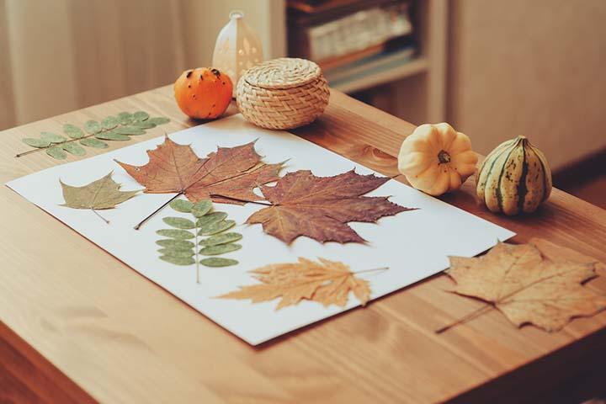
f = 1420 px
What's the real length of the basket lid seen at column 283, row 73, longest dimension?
Somewhere around 0.3 ft.
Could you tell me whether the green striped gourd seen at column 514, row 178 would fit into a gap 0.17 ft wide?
No
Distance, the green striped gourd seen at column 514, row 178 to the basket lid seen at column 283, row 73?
That's roughly 1.1 ft.
